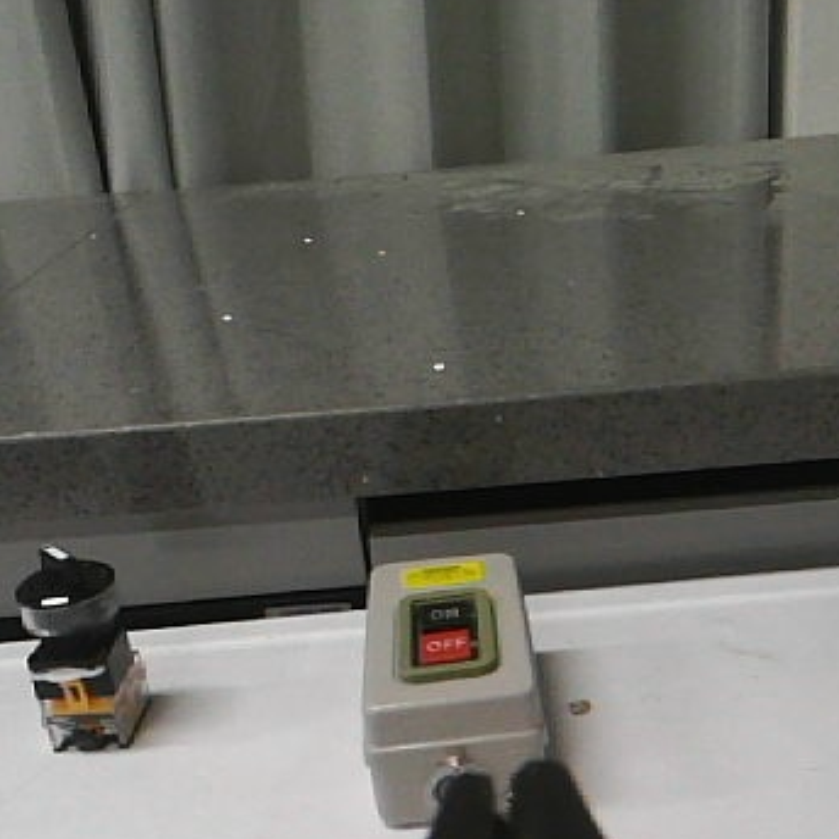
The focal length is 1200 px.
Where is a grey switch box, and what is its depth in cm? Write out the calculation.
Pixel: (452, 701)
Edge pixels: (364, 700), (535, 674)
Size in the image = √((535 − 364)² + (700 − 674)²) = 173 px
Actual size ≈ 5.6 cm
Depth = focal length × actual size / size in the image = 1200 × 5.6 / 173 = 38.8 cm
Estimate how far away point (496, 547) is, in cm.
53.9
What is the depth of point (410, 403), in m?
0.502
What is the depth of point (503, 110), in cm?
112.8
